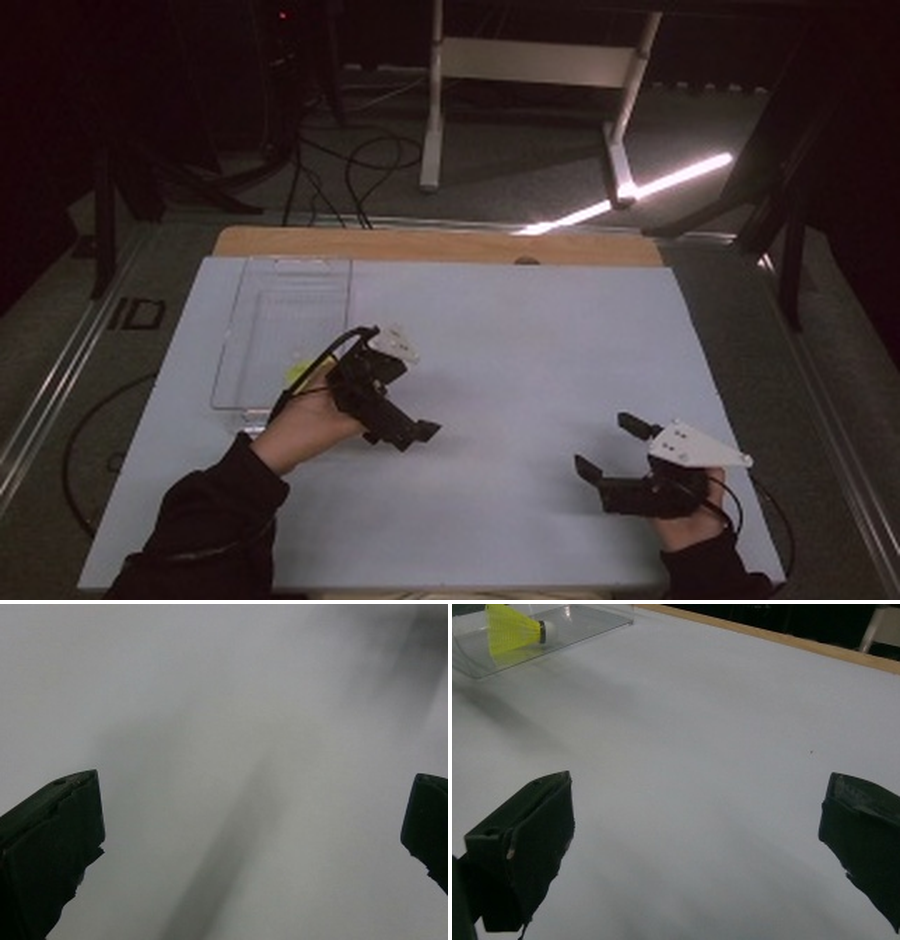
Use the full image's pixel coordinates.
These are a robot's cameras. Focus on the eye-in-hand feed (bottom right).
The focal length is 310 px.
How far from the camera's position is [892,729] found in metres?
0.269

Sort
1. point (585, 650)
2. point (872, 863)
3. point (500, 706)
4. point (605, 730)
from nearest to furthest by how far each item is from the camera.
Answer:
point (872, 863), point (605, 730), point (500, 706), point (585, 650)

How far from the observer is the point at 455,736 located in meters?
0.252

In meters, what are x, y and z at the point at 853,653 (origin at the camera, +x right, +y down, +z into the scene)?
(0.216, -0.145, 0.376)

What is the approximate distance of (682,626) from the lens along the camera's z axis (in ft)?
1.472

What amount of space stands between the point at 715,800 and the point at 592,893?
0.315 ft

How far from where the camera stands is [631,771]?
0.226m

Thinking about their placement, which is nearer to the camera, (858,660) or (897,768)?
(897,768)

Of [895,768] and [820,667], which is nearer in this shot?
[895,768]

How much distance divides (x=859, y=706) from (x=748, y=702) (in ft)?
0.347

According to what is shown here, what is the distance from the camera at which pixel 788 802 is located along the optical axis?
207 millimetres

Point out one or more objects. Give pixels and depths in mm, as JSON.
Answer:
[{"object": "yellow shuttlecock", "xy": [515, 630], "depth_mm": 368}]

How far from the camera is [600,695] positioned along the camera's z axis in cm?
30.4

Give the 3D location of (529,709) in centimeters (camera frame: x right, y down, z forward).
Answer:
(-13.9, -5.9, 28.4)

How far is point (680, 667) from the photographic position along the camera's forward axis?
13.80 inches

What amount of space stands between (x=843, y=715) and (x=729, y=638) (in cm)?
20.2

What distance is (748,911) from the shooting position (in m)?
0.153

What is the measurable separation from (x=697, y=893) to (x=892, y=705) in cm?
27.0
